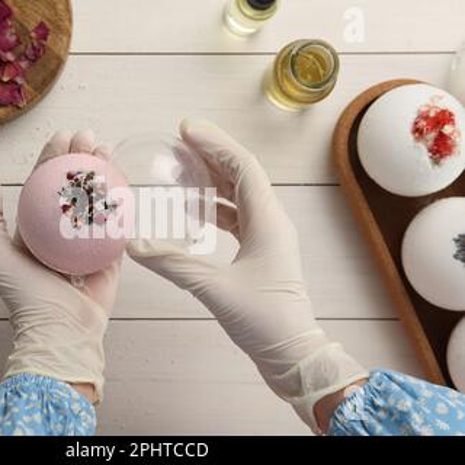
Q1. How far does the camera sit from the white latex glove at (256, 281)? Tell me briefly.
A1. Looks like 618 mm.

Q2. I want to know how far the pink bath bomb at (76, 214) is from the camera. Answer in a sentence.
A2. I'd say 553 mm.

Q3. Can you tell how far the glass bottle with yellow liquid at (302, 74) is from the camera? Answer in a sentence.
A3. It's about 676 mm away.

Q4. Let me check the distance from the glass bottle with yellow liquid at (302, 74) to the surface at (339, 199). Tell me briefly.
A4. Estimated: 91 mm.

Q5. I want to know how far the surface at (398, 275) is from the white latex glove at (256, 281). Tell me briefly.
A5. About 114 mm, straight-line.

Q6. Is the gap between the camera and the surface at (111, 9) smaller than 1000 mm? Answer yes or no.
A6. Yes

